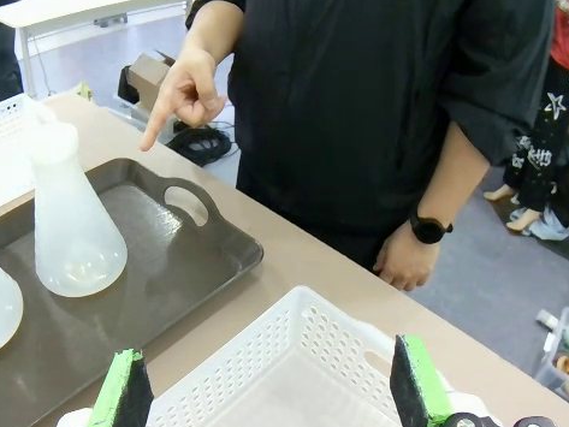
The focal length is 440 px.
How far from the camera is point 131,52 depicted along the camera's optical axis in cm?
354.0

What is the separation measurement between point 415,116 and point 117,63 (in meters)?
3.367

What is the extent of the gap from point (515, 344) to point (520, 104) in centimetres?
142.8

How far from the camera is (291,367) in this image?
0.398m

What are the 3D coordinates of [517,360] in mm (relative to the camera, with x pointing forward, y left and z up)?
(1484, -931, -556)

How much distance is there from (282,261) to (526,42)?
391mm

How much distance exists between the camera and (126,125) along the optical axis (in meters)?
0.737

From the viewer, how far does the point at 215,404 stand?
13.54 inches

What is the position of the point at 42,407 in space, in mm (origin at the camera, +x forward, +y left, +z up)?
(326, 220, -173)

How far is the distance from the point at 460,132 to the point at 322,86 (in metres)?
0.187

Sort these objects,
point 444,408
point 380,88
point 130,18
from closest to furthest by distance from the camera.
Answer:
point 444,408
point 380,88
point 130,18

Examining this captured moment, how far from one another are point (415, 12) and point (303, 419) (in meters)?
0.440

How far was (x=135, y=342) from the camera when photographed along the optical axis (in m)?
0.396

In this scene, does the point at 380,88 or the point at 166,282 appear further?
the point at 380,88

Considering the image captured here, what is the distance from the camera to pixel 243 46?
0.599 m

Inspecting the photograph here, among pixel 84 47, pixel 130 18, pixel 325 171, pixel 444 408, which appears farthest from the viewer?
pixel 130 18

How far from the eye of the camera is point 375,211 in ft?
2.074

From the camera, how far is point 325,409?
1.202ft

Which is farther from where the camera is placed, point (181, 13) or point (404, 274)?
point (181, 13)

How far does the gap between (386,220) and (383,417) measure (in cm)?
34.5

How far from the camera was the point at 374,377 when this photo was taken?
357 millimetres

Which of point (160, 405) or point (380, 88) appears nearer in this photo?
point (160, 405)

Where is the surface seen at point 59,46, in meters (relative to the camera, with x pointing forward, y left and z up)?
(3.707, 2.187, 1.706)
